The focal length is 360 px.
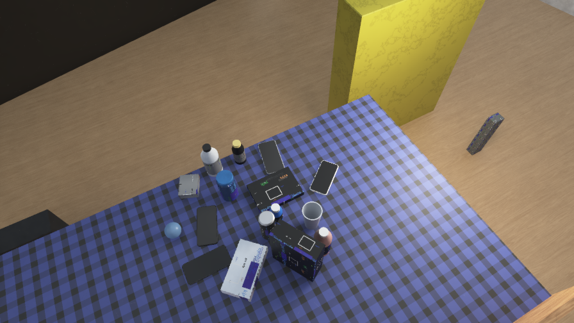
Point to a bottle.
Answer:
(211, 160)

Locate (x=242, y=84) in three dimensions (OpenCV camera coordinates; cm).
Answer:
(-35.4, -61.4, 286.4)

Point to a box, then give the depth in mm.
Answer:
(189, 186), 1351 mm

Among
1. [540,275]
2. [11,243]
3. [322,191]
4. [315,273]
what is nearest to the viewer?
[315,273]

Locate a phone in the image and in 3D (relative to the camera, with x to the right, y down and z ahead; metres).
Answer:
(323,177), at (0.141, 0.062, 1.376)

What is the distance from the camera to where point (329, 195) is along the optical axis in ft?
4.41

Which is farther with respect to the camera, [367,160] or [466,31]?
[466,31]

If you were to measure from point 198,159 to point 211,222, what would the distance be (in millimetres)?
1264

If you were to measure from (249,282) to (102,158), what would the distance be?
6.047ft

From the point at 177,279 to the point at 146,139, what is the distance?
1640 mm

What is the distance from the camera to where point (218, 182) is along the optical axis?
123.5cm

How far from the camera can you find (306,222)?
1215 mm

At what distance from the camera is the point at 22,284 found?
1.20 m

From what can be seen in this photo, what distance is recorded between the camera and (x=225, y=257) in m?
1.22

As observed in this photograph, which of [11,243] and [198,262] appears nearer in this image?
[198,262]

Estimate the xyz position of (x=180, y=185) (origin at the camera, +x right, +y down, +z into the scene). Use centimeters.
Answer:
(-39.9, 9.0, 135.4)

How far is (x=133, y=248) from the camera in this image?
49.32 inches

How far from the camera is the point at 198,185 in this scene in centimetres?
136.1

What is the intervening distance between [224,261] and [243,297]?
145 mm

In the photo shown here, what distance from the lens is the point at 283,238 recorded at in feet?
3.40
